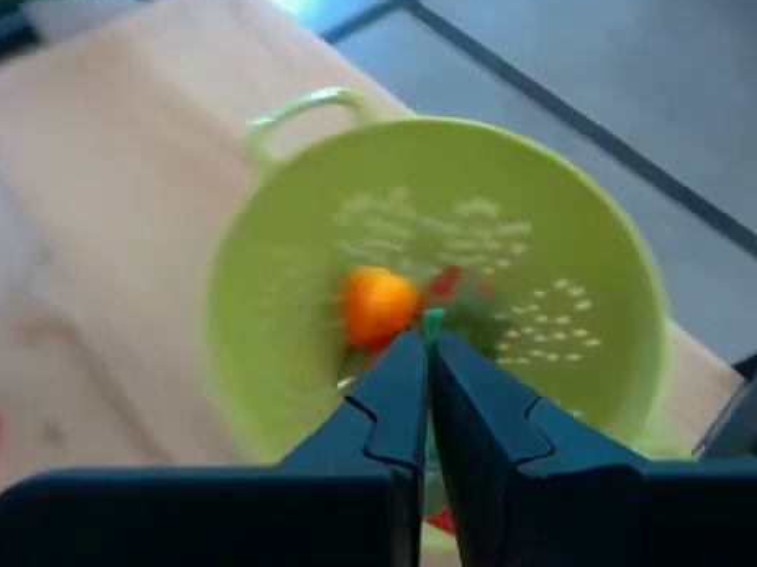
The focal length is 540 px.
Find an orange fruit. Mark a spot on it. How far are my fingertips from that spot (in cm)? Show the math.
Where the fingertips would meet: pixel (437, 361), depth: about 10.9 cm
Orange fruit: pixel (380, 295), depth: about 20.9 cm
Forward = object depth - fingertip depth = 20.9 - 10.9 = 10.0 cm
Right of the fingertips: about -1.2 cm
Down from the fingertips: about -0.9 cm
Straight-line distance = sqrt(forward^2 + right^2 + down^2) = sqrt(10.0^2 + (-1.2)^2 + (-0.9)^2) = 10.1 cm
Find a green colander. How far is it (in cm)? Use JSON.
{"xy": [417, 195], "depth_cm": 23.0}
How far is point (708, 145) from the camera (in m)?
1.683
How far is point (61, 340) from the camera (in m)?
0.384
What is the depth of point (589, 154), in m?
1.643
